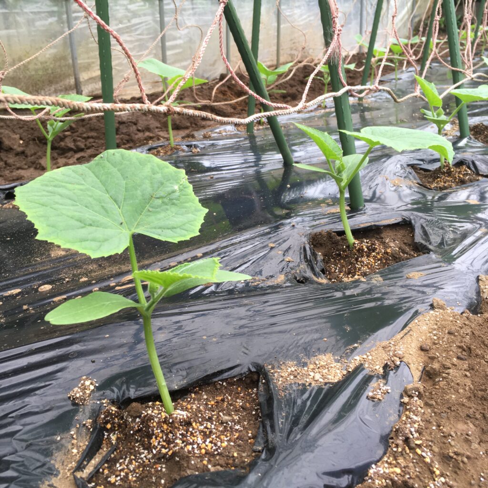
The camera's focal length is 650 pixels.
Prompt: Roughly how far is the seedling sprout at (113, 227) from the green stem at (156, 365) in the actual scene? Round it.
Response: 9 centimetres

Prompt: Give me the depth of the green stem at (156, 365). Round it.
Response: 39 centimetres

Prompt: What distance is the seedling sprout at (113, 227) from the camera at? Round it.
Response: 38 centimetres

Prompt: camera to the spot at (107, 168) distance pls
Round it.
Response: 40 centimetres

Prompt: Depth estimate for the spot at (291, 363), please. Round it.
Response: 44 centimetres

Prompt: What's the distance from my viewpoint to the spot at (160, 168)? Round it.
Response: 40 centimetres

Prompt: Need depth of the spot at (472, 349) from the camera. Round it.
Response: 45 centimetres

Prompt: What distance separates the spot at (107, 168) from the spot at (291, 363)? Round it.
Response: 18 centimetres

